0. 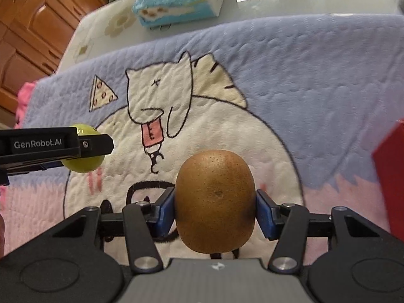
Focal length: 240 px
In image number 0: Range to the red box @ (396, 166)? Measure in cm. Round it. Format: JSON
{"value_cm": 13}
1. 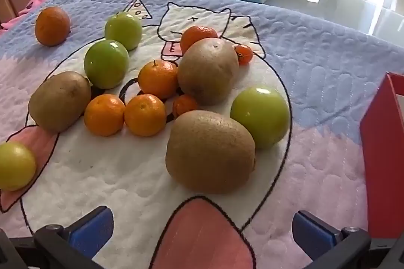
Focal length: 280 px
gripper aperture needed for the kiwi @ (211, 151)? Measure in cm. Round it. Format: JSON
{"value_cm": 6}
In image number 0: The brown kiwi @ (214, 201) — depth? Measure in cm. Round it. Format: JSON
{"value_cm": 11}
